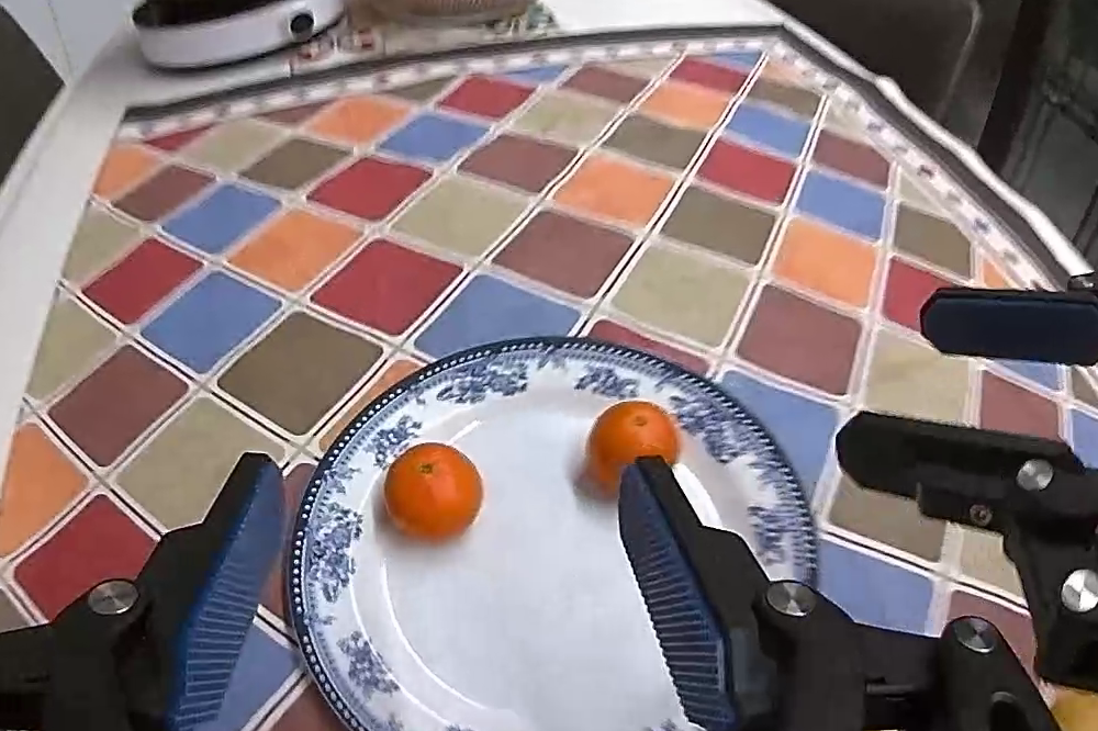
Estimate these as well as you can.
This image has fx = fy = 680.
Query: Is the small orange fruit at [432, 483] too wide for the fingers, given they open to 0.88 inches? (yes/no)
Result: yes
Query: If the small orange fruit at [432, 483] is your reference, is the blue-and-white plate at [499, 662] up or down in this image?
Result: down
